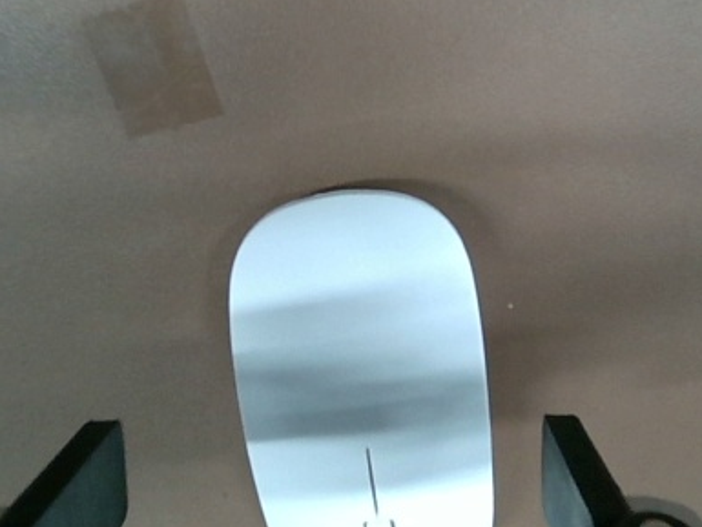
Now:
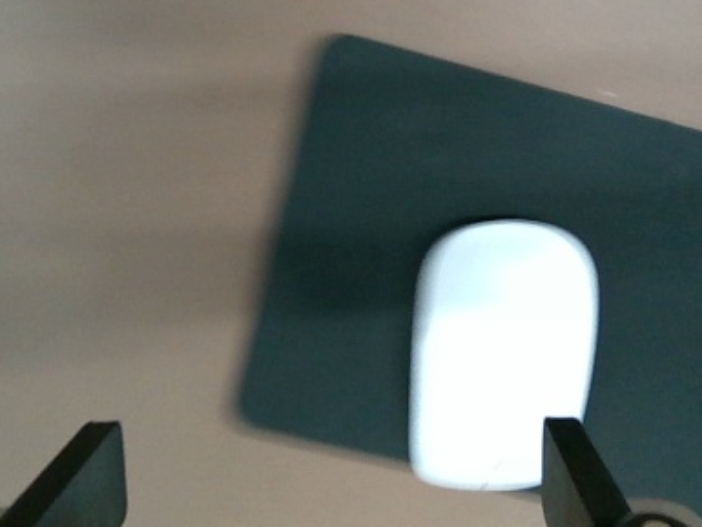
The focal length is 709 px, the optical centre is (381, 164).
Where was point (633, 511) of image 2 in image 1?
on the gripper
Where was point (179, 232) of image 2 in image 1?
out of view
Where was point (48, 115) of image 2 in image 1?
[628, 318]
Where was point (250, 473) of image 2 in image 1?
out of view
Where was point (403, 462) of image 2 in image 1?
out of view
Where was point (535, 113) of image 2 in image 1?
out of view
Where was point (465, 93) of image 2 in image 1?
out of view
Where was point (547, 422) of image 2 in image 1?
on the gripper
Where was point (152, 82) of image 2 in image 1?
out of view
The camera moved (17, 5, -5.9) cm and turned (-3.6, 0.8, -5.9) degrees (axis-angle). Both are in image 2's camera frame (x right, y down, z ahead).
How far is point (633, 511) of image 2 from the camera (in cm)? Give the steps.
Match in image 1: it moves with the camera, so can't triangulate
Estimated depth ≈ 11.7 cm
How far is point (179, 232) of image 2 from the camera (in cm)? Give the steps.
Match in image 1: out of view, so can't triangulate
Estimated depth ≈ 25.4 cm
